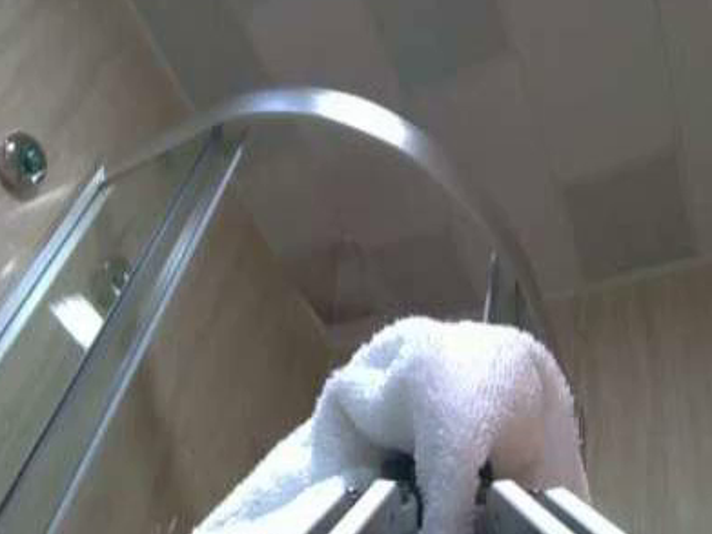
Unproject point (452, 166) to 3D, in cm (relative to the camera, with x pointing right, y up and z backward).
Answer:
(18.0, 13.8, -107.3)

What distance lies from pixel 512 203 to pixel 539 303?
1.107 feet

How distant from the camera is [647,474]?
1.193 metres

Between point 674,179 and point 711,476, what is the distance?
0.505m

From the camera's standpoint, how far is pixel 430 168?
1052 millimetres

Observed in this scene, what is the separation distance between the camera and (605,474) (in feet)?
4.075

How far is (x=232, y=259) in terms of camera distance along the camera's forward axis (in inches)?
66.77

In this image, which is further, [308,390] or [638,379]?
[308,390]

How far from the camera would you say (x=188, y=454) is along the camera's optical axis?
57.32 inches

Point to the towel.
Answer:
(437, 379)

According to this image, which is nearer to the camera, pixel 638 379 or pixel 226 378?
pixel 638 379

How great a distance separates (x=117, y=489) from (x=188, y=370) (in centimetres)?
27.9

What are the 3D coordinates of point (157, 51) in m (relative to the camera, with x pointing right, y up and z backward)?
(-0.496, 0.408, -1.550)

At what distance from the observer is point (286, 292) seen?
1.819 metres

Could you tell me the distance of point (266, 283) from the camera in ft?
5.849

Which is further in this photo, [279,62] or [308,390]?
[308,390]

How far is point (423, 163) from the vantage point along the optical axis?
105.1 centimetres

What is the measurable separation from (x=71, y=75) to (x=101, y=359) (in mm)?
738
